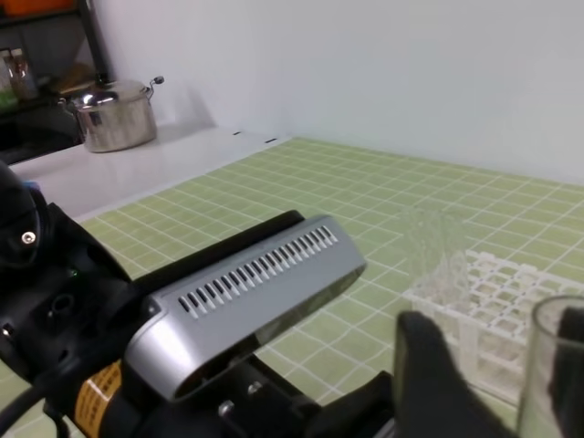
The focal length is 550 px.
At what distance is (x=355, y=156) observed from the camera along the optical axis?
1.086m

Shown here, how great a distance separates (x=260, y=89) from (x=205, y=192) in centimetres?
39.8

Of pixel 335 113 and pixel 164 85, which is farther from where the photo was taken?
pixel 164 85

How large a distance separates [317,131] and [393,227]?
1.637 ft

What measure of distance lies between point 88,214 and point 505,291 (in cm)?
75.2

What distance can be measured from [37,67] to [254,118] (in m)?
1.094

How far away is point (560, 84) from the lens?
2.566 feet

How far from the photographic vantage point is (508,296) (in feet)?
1.655

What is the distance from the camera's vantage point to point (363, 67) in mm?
1045

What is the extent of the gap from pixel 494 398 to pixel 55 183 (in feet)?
3.578

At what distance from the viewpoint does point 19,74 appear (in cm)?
194.4

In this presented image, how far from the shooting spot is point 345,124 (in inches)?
44.92

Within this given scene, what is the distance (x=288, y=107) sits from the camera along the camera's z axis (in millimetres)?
1259

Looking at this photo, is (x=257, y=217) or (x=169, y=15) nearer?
(x=257, y=217)

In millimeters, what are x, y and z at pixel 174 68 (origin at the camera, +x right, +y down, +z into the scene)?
(-305, -472, 1584)

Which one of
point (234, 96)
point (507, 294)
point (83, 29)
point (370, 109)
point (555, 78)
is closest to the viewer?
point (507, 294)

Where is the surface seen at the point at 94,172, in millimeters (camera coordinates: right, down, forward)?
(-440, -148, 1308)

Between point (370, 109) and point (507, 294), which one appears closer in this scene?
point (507, 294)

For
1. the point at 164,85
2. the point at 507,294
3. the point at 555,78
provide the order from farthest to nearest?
the point at 164,85 → the point at 555,78 → the point at 507,294

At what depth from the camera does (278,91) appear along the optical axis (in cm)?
126.5

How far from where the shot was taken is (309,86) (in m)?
1.179

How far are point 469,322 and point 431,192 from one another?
0.451 metres

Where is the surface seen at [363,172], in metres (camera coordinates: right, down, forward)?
(0.146, -0.112, 0.997)
